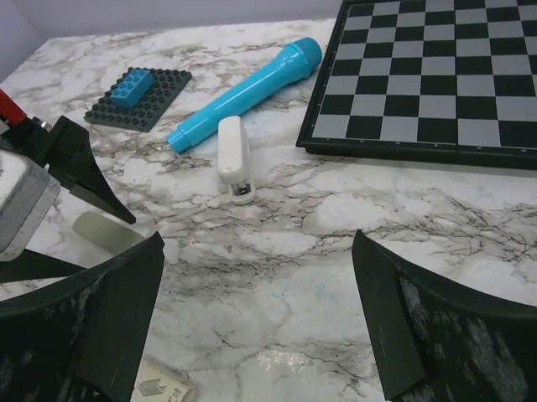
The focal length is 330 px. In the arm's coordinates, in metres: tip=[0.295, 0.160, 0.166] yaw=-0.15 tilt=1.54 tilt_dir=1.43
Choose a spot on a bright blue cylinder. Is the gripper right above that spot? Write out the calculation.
Bright blue cylinder: pixel (295, 63)
Where the gripper would land: (305, 338)
Gap right in the image: about 0.019 m, after correcting for the viewing angle (in raw pixels, the point is left of the landing spot)
Gap up in the image: about 0.325 m
Image right, in the arm's axes = (cos(yaw), sin(yaw)) = (cos(-0.15), sin(-0.15)) = (0.989, -0.149)
Image up, in the arm's axes = (-sin(yaw), cos(yaw)) = (0.149, 0.989)
Move = gap right * image right + gap up * image up = 0.019 * (0.989, -0.149) + 0.325 * (0.149, 0.989) = (0.067, 0.319) m
New position = tip + move = (0.295, 0.160) + (0.067, 0.319) = (0.362, 0.479) m
Distance to move = sqrt(0.067^2 + 0.319^2) = 0.326 m
Lined up (within 0.02 m)? 0.326 >= 0.02, so no
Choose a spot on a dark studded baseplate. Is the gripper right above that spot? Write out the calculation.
Dark studded baseplate: pixel (140, 117)
Where the gripper would land: (305, 338)
Gap right in the image: about -0.212 m
Gap up in the image: about 0.311 m
Image right, in the arm's axes = (cos(yaw), sin(yaw)) = (cos(-0.15), sin(-0.15)) = (0.989, -0.149)
Image up, in the arm's axes = (-sin(yaw), cos(yaw)) = (0.149, 0.989)
Move = gap right * image right + gap up * image up = -0.212 * (0.989, -0.149) + 0.311 * (0.149, 0.989) = (-0.163, 0.339) m
New position = tip + move = (0.295, 0.160) + (-0.163, 0.339) = (0.132, 0.499) m
Distance to move = sqrt((-0.163)^2 + 0.339^2) = 0.376 m
Lined up (within 0.02 m)? 0.376 >= 0.02, so no
